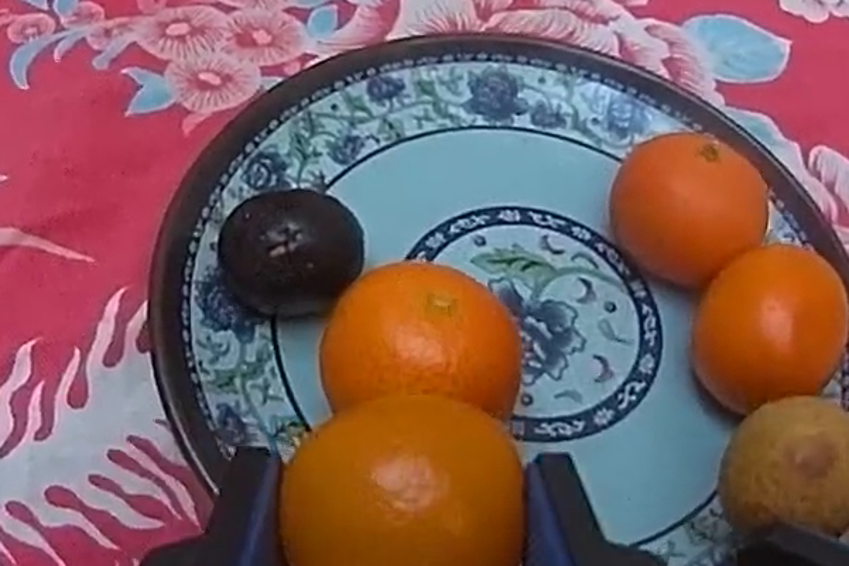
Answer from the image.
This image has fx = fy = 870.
To reach the dark fruit @ column 293, row 247, which is stationary, would the orange @ column 403, row 501 move closer to the camera or farther from the camera? Format: JSON
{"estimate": "farther"}
Does the dark fruit @ column 293, row 247 measure narrower than 0.06 m? Format: JSON
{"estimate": true}
Given the patterned plate @ column 473, row 151, is the dark fruit @ column 293, row 247 left or right of it in the image? Format: JSON
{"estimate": "left"}
Where the patterned plate @ column 473, row 151 currently is, that's where the orange @ column 403, row 501 should go; what's the move in the camera's left/right, up/down and forward/back directions? Use m. Count right and down and forward as positive. Format: JSON
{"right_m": 0.018, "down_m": -0.056, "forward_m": 0.094}
To drag the dark fruit @ column 293, row 247 across to the orange @ column 403, row 501, does it go up or down in the image? Format: JSON
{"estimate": "down"}
